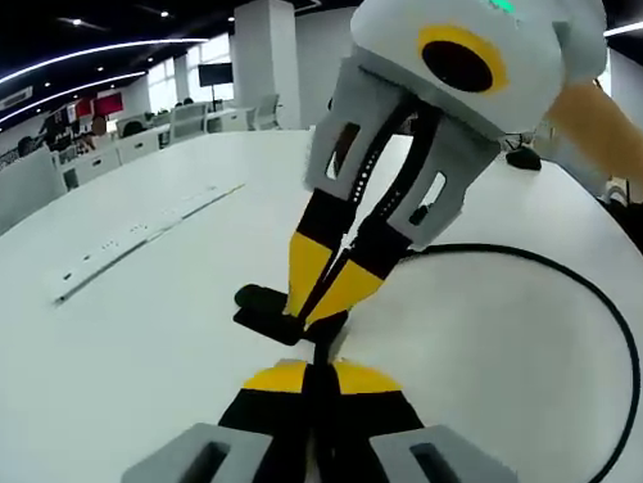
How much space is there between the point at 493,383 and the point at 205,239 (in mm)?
258

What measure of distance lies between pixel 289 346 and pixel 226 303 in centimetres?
5.7

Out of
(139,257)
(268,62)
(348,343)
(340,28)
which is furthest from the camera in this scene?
(340,28)

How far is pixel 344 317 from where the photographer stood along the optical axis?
0.151m

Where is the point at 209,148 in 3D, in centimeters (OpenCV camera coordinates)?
(-31.1, -25.8, 67.8)

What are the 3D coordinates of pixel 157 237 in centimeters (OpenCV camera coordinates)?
(-18.1, -0.4, 26.0)

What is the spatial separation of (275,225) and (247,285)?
0.095 meters

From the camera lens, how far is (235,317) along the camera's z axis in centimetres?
16.0

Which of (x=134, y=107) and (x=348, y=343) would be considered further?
(x=134, y=107)

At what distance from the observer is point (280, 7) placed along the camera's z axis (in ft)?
9.953

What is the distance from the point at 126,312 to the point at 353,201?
181 millimetres

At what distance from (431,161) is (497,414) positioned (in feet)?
0.417

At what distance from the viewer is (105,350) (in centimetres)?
12.8

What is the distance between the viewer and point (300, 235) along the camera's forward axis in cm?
12.8

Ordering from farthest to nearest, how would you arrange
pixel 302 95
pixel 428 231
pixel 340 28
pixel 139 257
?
pixel 302 95, pixel 340 28, pixel 139 257, pixel 428 231

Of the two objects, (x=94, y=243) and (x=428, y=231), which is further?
(x=94, y=243)

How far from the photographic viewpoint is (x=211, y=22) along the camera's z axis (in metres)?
3.520

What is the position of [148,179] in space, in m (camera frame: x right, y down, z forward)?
(-0.361, -0.128, 0.471)

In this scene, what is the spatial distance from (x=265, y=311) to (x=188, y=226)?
170 mm

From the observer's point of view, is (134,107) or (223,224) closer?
(223,224)

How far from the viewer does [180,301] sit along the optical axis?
6.85 inches

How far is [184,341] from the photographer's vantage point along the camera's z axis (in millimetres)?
144

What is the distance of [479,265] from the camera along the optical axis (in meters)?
0.191
